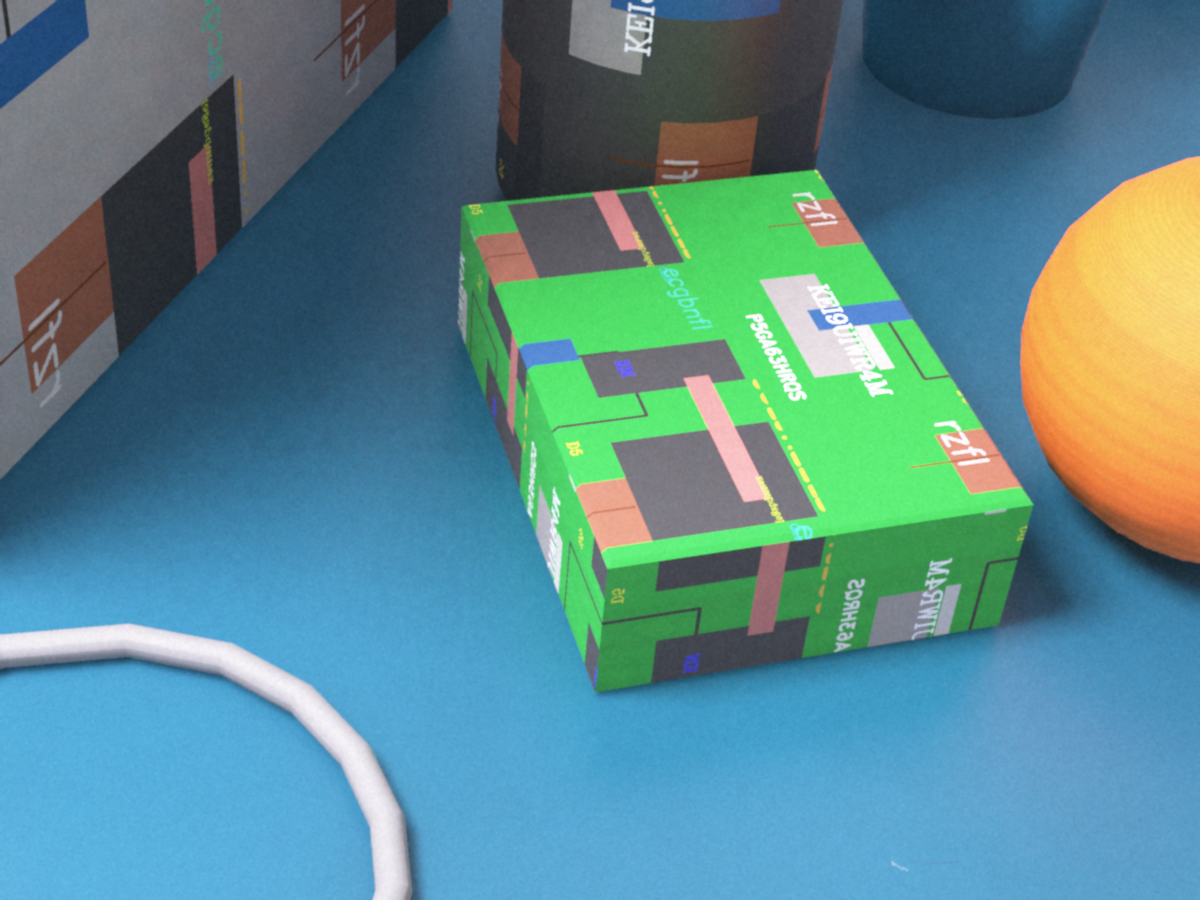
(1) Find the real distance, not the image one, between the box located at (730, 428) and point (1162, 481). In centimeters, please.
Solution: 6.5 centimeters
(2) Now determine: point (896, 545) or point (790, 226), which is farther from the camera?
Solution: point (790, 226)
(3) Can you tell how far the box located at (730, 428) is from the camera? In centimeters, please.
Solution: 30.3 centimeters
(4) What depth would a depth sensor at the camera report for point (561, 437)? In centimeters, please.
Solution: 29.9 centimeters
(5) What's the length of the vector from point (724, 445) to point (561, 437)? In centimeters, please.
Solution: 2.5 centimeters
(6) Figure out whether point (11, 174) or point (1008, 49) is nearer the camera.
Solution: point (11, 174)
